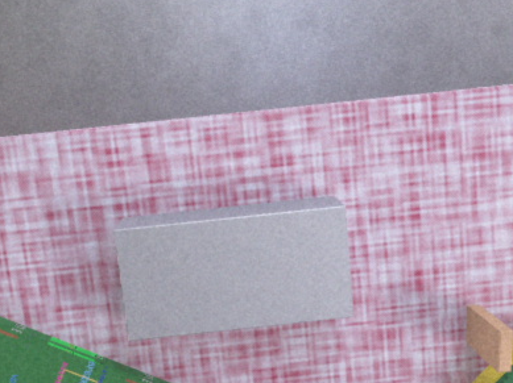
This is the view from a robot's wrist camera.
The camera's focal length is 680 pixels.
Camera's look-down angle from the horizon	82 degrees
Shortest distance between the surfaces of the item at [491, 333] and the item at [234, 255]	0.085 m
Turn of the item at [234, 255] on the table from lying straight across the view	5 degrees
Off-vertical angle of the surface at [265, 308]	90 degrees
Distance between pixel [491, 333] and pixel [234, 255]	0.164 m
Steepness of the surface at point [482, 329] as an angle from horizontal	90 degrees
